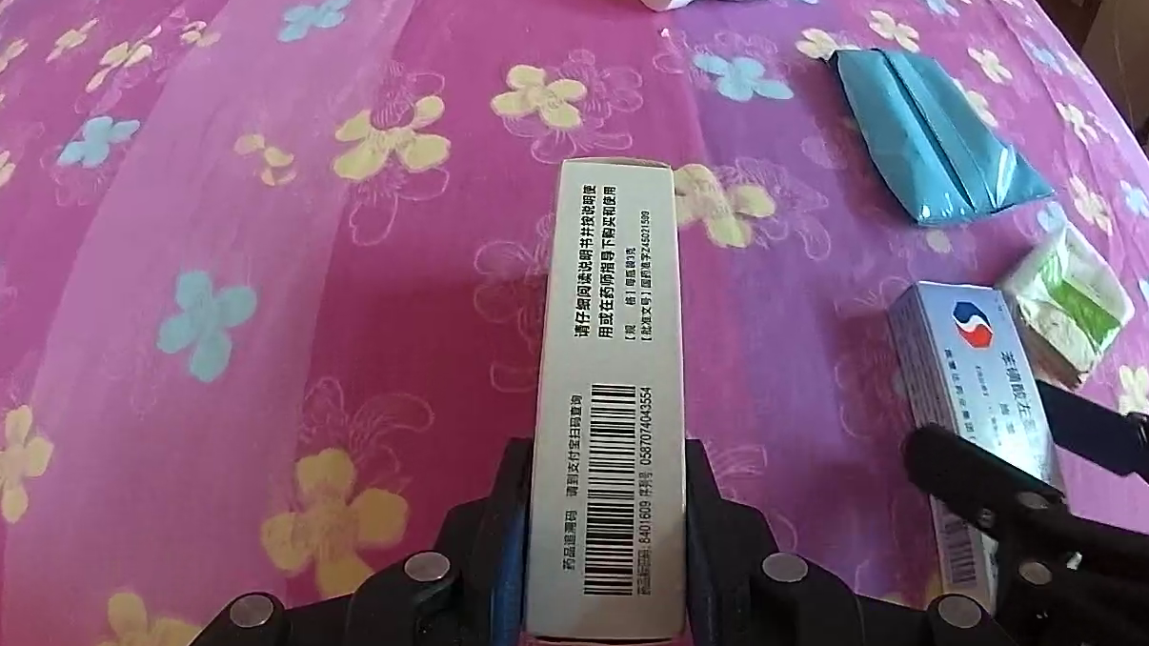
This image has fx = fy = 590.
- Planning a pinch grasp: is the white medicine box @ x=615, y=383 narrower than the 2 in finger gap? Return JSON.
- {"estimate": true}
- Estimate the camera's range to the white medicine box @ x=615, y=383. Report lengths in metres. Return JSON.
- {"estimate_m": 0.107}
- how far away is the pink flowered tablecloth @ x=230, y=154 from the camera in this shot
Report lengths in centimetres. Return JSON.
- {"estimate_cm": 18.7}
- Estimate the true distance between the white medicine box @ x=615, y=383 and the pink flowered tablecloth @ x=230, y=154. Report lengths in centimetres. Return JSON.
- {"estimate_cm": 18.2}
